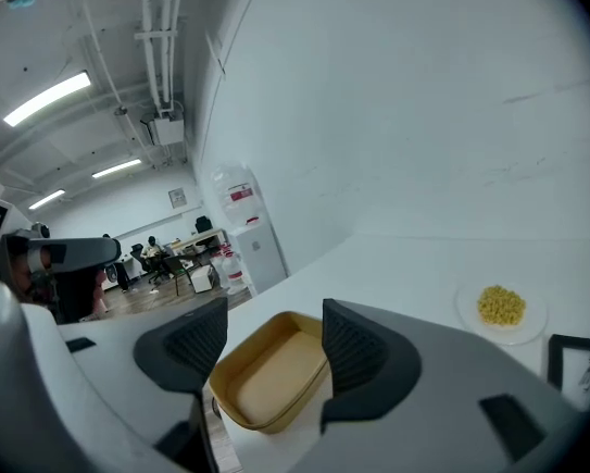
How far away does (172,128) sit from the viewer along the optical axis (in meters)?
2.112

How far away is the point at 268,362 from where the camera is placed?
9.00 inches

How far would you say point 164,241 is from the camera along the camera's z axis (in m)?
4.088

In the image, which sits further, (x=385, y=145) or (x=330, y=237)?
(x=330, y=237)

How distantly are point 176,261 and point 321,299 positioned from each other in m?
2.570

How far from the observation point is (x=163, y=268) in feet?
10.762

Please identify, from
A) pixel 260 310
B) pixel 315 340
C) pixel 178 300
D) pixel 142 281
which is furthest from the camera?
pixel 142 281

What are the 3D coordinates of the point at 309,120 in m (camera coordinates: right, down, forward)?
(0.070, -0.473, 0.571)

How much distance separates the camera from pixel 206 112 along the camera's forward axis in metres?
1.473

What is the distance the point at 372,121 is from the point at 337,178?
247 mm

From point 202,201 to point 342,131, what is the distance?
530.1cm

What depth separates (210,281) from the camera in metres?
2.296

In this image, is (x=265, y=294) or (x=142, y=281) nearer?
(x=265, y=294)

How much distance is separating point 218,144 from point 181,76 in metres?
1.801

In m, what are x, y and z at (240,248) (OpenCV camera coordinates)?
(-0.383, 0.090, 1.115)

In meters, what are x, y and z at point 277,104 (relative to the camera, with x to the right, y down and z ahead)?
(-0.070, -0.650, 0.652)

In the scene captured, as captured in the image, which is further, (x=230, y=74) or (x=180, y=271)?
(x=180, y=271)

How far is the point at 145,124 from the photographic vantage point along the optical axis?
5.452 feet

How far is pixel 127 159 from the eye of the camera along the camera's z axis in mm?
2487

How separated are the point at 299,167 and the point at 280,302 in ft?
2.000

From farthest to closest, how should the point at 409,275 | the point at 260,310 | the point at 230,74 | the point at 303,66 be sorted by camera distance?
the point at 230,74
the point at 303,66
the point at 260,310
the point at 409,275

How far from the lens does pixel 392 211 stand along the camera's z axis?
49.8 cm

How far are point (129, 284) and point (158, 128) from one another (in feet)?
14.455
